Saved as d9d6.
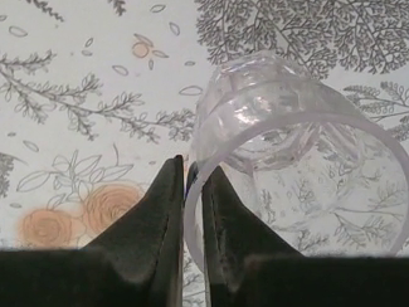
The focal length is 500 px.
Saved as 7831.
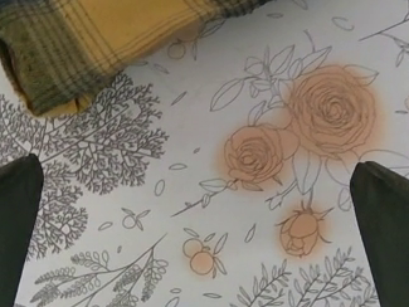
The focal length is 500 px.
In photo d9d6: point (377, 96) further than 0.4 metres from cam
No
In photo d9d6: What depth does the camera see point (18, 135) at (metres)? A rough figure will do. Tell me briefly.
That's 0.25 metres.
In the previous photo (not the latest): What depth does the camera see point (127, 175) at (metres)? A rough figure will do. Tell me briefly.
It's roughly 0.26 metres from the lens.
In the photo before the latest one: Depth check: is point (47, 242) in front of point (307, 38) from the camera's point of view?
No
